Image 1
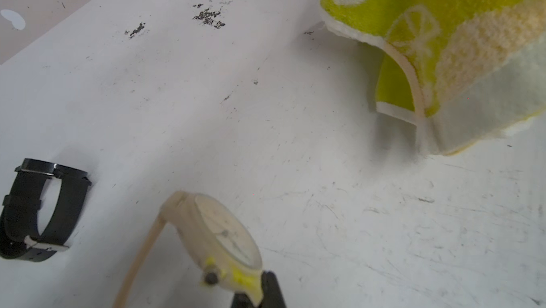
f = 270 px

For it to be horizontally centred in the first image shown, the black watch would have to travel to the right.
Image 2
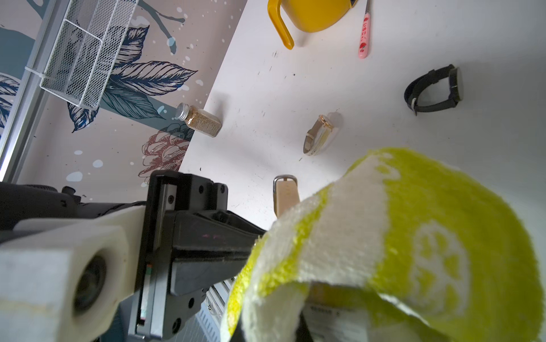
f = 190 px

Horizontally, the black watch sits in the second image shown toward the right.
